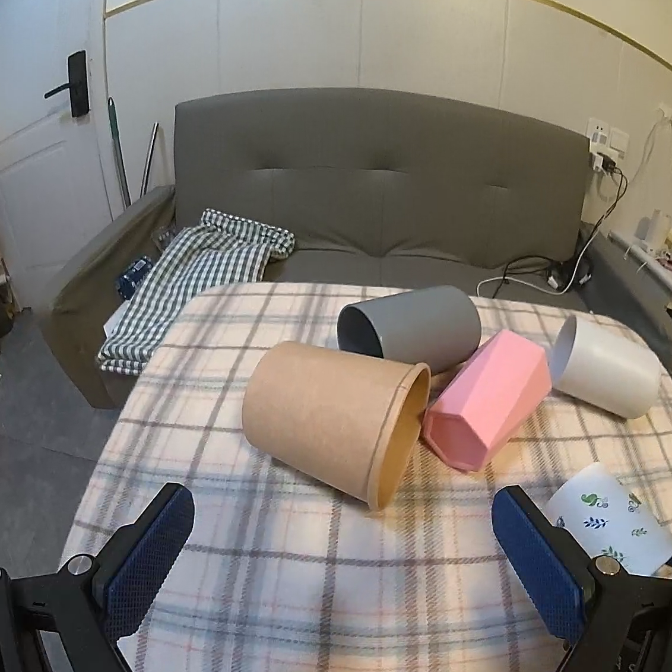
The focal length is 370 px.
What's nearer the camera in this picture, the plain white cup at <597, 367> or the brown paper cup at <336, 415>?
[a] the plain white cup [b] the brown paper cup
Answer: b
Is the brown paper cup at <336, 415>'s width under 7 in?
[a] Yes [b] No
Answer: a
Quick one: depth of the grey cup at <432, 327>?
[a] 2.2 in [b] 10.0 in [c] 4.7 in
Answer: b
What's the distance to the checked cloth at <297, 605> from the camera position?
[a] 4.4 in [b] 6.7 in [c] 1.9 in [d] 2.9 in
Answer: b
